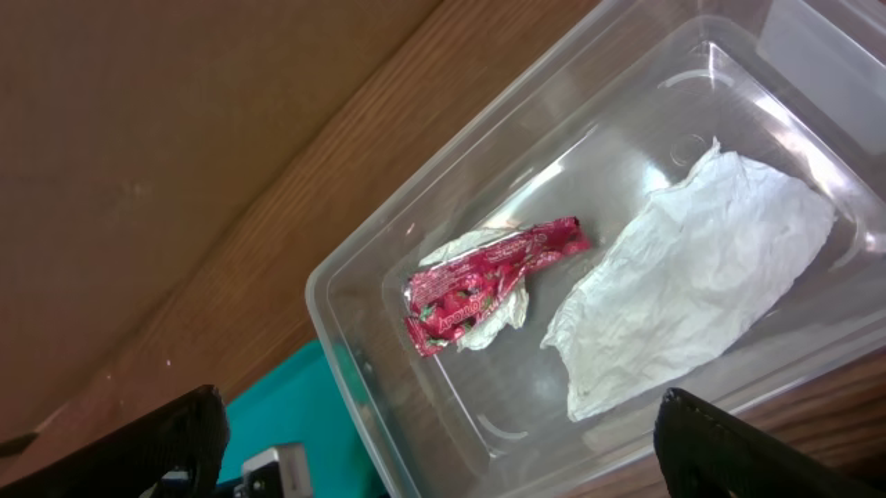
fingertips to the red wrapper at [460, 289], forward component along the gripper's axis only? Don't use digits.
eight inches
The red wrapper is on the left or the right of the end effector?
right
